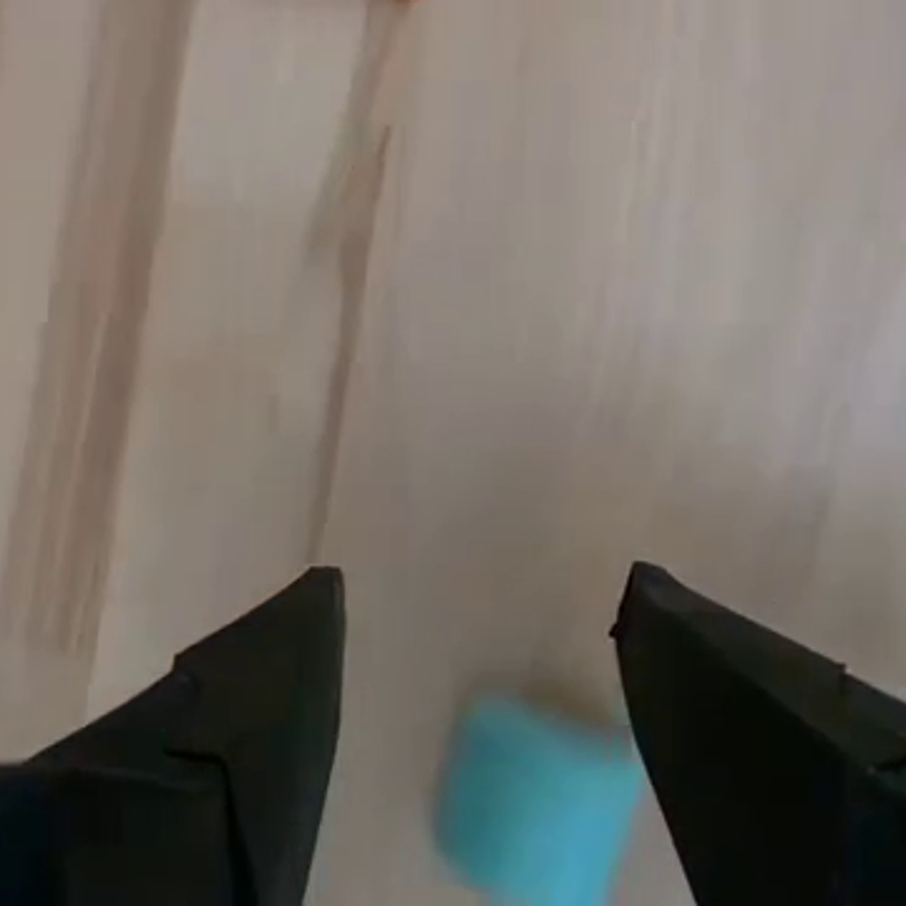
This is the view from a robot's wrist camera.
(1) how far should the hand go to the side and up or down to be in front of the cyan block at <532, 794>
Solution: right: 10 millimetres, down: 50 millimetres
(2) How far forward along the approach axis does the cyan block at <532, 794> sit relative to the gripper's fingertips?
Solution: 18 millimetres
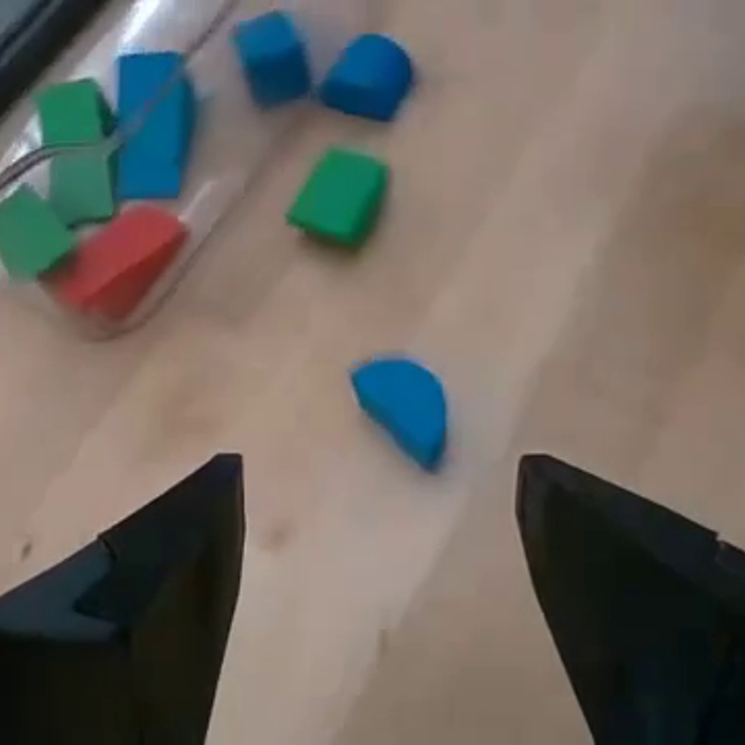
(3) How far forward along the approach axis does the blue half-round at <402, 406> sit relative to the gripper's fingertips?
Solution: 109 millimetres
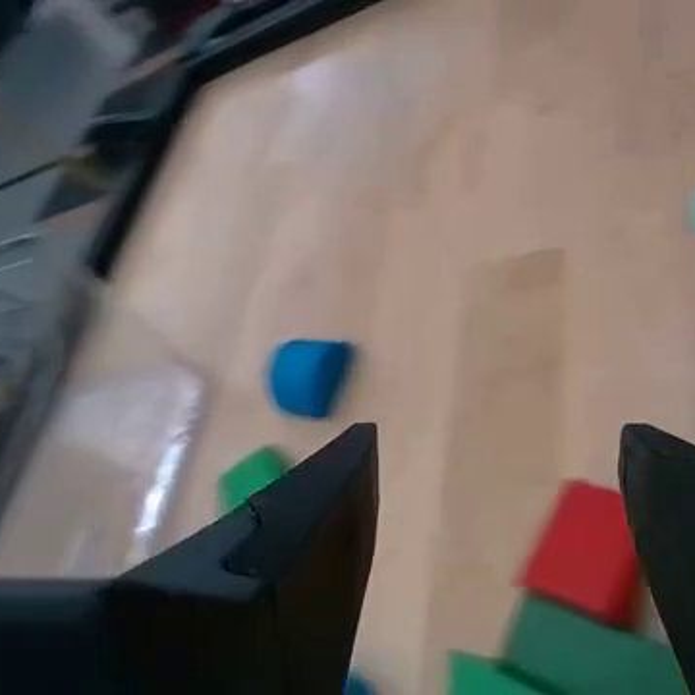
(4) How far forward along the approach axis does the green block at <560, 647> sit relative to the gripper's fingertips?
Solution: 42 millimetres
